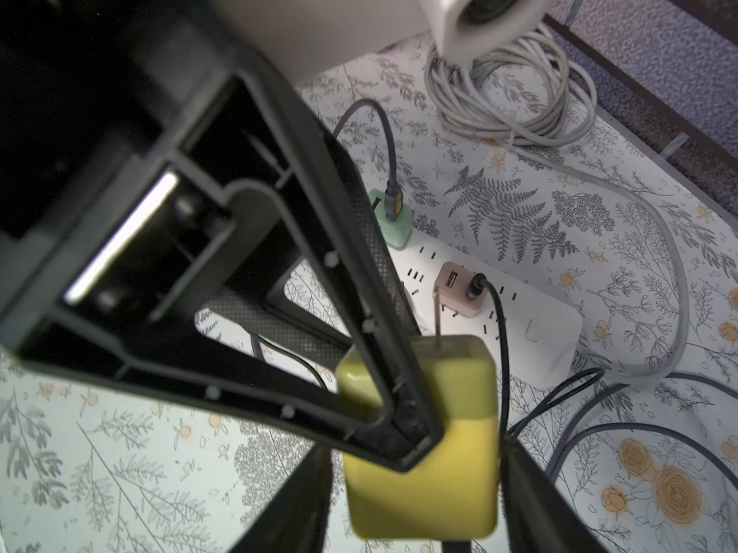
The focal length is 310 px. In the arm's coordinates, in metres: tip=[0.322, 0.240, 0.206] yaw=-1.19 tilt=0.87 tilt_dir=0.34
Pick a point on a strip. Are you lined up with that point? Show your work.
Strip: at (535, 312)
Spot straight below the gripper: (414, 455)
Gap right in the image ≈ 0.119 m
Gap up in the image ≈ 0.098 m
Image right, in the arm's axes = (cos(yaw), sin(yaw)) = (cos(-1.19), sin(-1.19)) = (0.372, -0.928)
Image up, in the arm's axes = (-sin(yaw), cos(yaw)) = (0.928, 0.372)
Move = gap right × image right + gap up × image up = 0.119 × (0.372, -0.928) + 0.098 × (0.928, 0.372) = (0.135, -0.074) m
Target = tip + move = (0.322, 0.240) + (0.135, -0.074) = (0.457, 0.166) m
Distance to move = √(0.135² + (-0.074)²) = 0.154 m
Lined up (within 0.02 m)? 0.154 ≥ 0.02, so no
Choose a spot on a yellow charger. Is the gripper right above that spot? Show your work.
Yellow charger: at (455, 383)
Spot straight below the gripper: (414, 455)
Gap right in the image ≈ 0.008 m
Gap up in the image ≈ 0.017 m
Image right, in the arm's axes = (cos(yaw), sin(yaw)) = (cos(-1.19), sin(-1.19)) = (0.372, -0.928)
Image up, in the arm's axes = (-sin(yaw), cos(yaw)) = (0.928, 0.372)
Move = gap right × image right + gap up × image up = 0.008 × (0.372, -0.928) + 0.017 × (0.928, 0.372) = (0.019, -0.001) m
Target = tip + move = (0.322, 0.240) + (0.019, -0.001) = (0.341, 0.239) m
Distance to move = √(0.019² + (-0.001)²) = 0.019 m
Lined up (within 0.02 m)? 0.019 < 0.02, so yes
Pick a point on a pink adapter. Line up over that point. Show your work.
Pink adapter: at (458, 292)
Spot straight below the gripper: (414, 455)
Gap right in the image ≈ 0.040 m
Gap up in the image ≈ 0.096 m
Image right, in the arm's axes = (cos(yaw), sin(yaw)) = (cos(-1.19), sin(-1.19)) = (0.372, -0.928)
Image up, in the arm's axes = (-sin(yaw), cos(yaw)) = (0.928, 0.372)
Move = gap right × image right + gap up × image up = 0.040 × (0.372, -0.928) + 0.096 × (0.928, 0.372) = (0.104, -0.001) m
Target = tip + move = (0.322, 0.240) + (0.104, -0.001) = (0.426, 0.239) m
Distance to move = √(0.104² + (-0.001)²) = 0.104 m
Lined up to begin with (within 0.02 m)? 0.104 ≥ 0.02, so no
